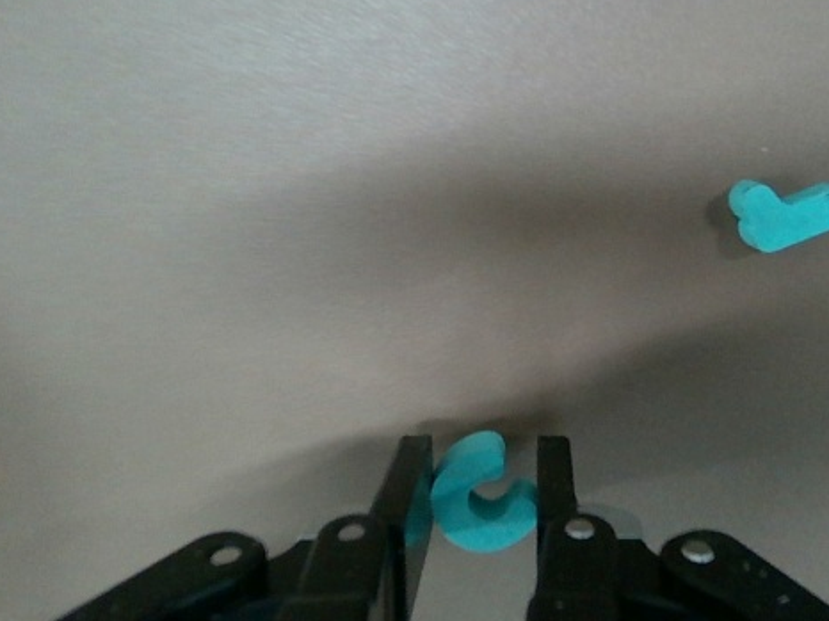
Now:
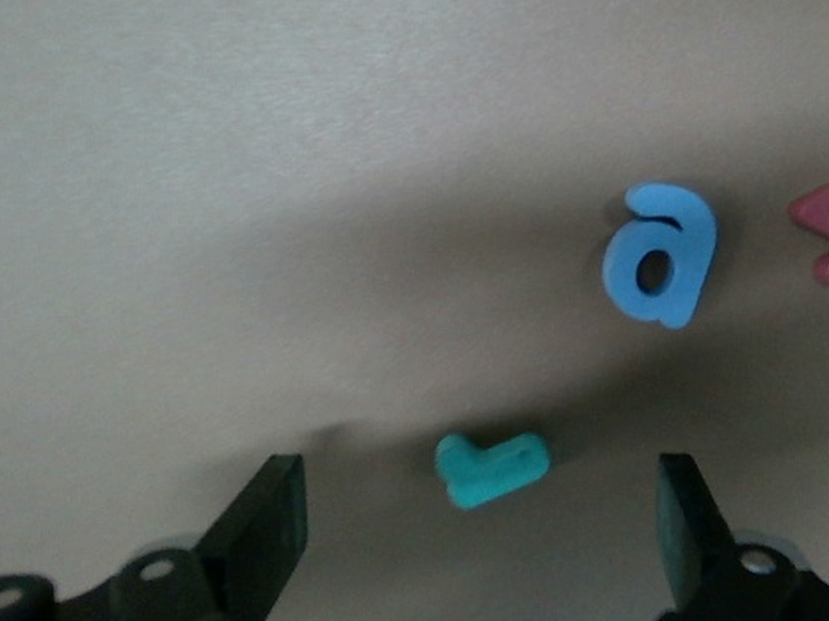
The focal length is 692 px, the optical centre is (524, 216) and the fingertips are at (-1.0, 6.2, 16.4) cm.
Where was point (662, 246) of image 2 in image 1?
out of view
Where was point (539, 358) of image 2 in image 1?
out of view
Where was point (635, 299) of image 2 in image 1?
out of view
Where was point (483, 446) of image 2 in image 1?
[783, 193]
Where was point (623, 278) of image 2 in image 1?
out of view
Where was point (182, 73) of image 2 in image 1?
out of view
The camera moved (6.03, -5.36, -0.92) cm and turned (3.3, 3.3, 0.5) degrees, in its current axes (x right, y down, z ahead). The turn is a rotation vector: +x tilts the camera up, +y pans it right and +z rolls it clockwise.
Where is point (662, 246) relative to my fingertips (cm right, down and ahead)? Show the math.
Same point in image 1: out of view, so can't triangulate
Estimated depth ≈ 16.3 cm
Right of the camera = (x − centre x) × depth ÷ focal length = (662 − 524) × 16.3 ÷ 692 = 3.3 cm
Down from the camera = (y − centre y) × depth ÷ focal length = (246 − 216) × 16.3 ÷ 692 = 0.7 cm
Offset = (right, down, depth) − fingertips = (3.3, 0.7, 16.3) − (-1.0, 6.2, 16.4) = (4.3, -5.5, -0.1) cm
If I closed now, would that point be between the fingertips? no
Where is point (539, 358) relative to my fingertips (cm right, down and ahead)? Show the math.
Same point in image 1: out of view, so can't triangulate
Estimated depth ≈ 17.1 cm
Right of the camera = (x − centre x) × depth ÷ focal length = (539 − 524) × 17.1 ÷ 692 = 0.4 cm
Down from the camera = (y − centre y) × depth ÷ focal length = (358 − 216) × 17.1 ÷ 692 = 3.5 cm
Offset = (right, down, depth) − fingertips = (0.4, 3.5, 17.1) − (-1.0, 6.2, 16.4) = (1.4, -2.7, 0.7) cm
If I closed now, would that point be between the fingertips? no
